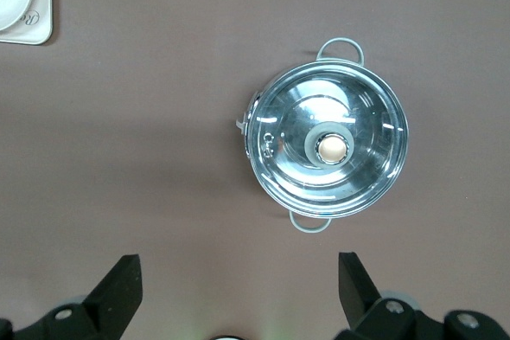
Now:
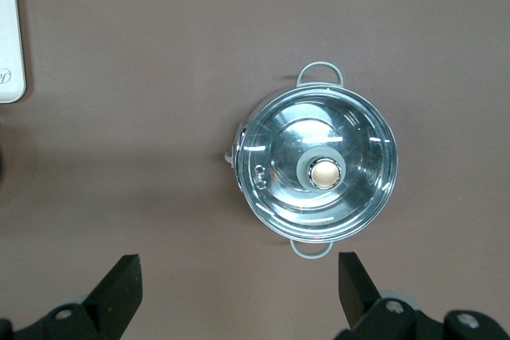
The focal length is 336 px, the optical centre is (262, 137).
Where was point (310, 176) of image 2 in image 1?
[317, 150]
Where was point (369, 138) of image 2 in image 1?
[382, 124]
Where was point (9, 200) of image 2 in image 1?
[26, 139]
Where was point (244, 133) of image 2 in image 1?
[257, 101]
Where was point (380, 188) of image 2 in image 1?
[386, 172]
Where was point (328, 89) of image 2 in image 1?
[346, 66]
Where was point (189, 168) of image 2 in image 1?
[200, 130]
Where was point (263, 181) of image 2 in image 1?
[270, 149]
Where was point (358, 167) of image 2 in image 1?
[367, 150]
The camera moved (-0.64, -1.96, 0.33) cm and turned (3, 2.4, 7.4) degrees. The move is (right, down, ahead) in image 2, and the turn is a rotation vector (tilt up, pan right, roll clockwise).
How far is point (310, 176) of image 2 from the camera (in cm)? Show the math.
Match in image 1: (317, 150)
Lens distortion: small
With the camera's turn undone = (317, 150) rotated by (-3, -2.4, -7.4) degrees = (305, 161)
Parallax in y = 161 - 176 = -15 px
Pixels from centre = 161 - 137 = 24 px
Depth = (focal length · move down - pixels from centre · move ahead) / parallax = (336 · (-1.96) - 24 · 0.33) / (-15) = (-658.56 - 7.92) / (-15) = -666.48 / (-15) = 44.4 cm
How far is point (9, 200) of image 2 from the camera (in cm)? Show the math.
Match in image 1: (26, 139)
Lens distortion: small
With the camera's turn undone = (26, 139) rotated by (-3, -2.4, -7.4) degrees = (7, 189)
Parallax in y = 189 - 200 = -11 px
Pixels from centre = 189 - 137 = 52 px
Depth = (focal length · move down - pixels from centre · move ahead) / parallax = (336 · (-1.96) - 52 · 0.33) / (-11) = (-658.56 - 17.16) / (-11) = -675.72 / (-11) = 61.4 cm
